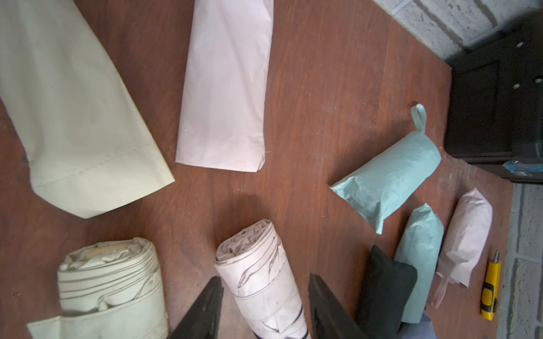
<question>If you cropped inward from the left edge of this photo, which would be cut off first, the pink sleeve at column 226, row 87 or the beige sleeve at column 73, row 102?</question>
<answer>the beige sleeve</answer>
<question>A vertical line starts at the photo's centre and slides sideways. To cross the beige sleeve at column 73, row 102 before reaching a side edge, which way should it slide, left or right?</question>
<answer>left</answer>
